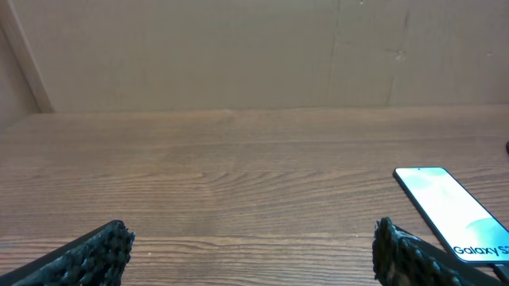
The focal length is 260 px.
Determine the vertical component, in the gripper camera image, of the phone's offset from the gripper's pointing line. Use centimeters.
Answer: Go 14.1 cm down.
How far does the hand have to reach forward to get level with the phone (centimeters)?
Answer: 13.8 cm or so.
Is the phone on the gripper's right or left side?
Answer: Right, no doubt.
